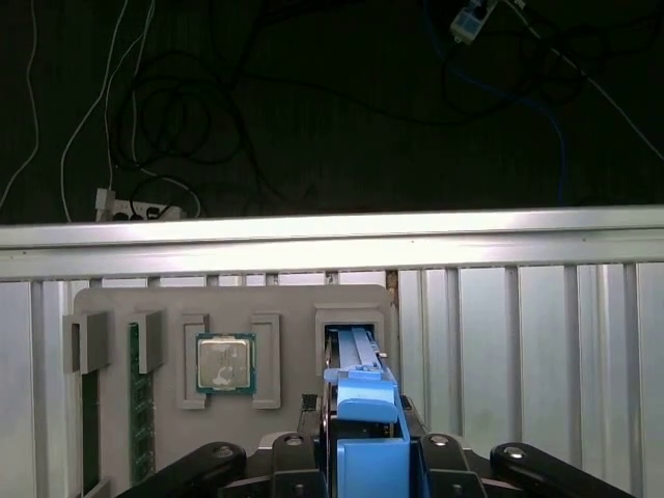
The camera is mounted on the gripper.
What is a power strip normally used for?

It is used to plug several electrical devices into one power source.

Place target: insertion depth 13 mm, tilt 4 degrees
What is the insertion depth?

The insertion depth is 13 mm.

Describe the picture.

A robot gripper with blue fingers reaches into a slot in a grey holder that also holds a processor chip, on a ridged metal surface with loose cables on the dark floor beyond.

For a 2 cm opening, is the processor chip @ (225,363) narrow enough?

no

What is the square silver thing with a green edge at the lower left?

It is a computer processor chip.

